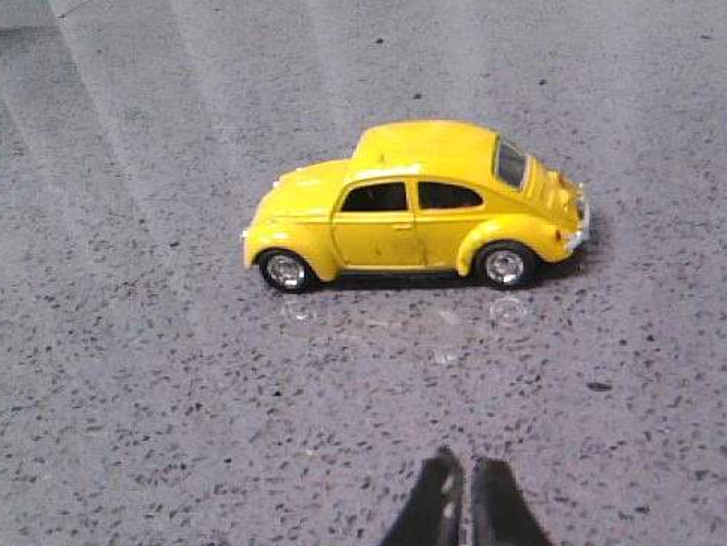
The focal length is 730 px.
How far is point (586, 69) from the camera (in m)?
0.353
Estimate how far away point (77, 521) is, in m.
0.171
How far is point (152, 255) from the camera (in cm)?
26.2
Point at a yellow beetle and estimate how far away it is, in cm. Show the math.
Pixel: (430, 197)
Edge pixels: (259, 208), (587, 201)
Size in the image = sqrt((587 - 259)^2 + (208 - 201)^2) = 328 px
Physical size: about 10.5 cm
Distance from the camera = focal length * physical size / size in the image = 730 * 10.5 / 328 = 23.4 cm
